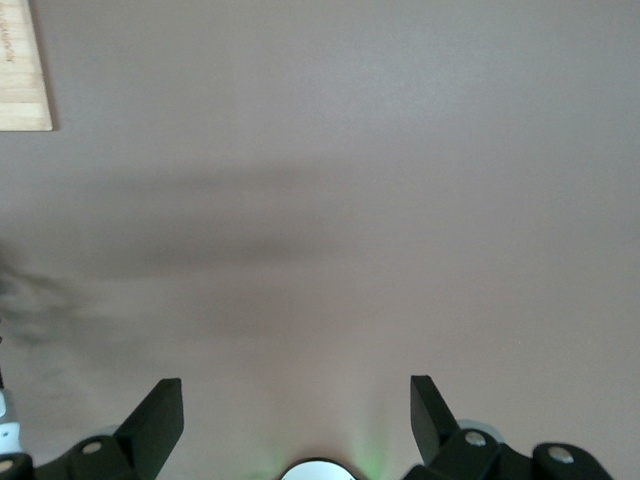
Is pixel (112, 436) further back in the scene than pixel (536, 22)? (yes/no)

no

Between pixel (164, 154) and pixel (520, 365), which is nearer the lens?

pixel (164, 154)

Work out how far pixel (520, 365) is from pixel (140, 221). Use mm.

655 millimetres

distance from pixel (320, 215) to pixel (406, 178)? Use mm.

135 millimetres

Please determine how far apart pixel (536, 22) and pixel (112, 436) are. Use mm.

612 millimetres

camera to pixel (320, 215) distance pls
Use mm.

575 millimetres

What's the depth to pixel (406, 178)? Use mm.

556 millimetres

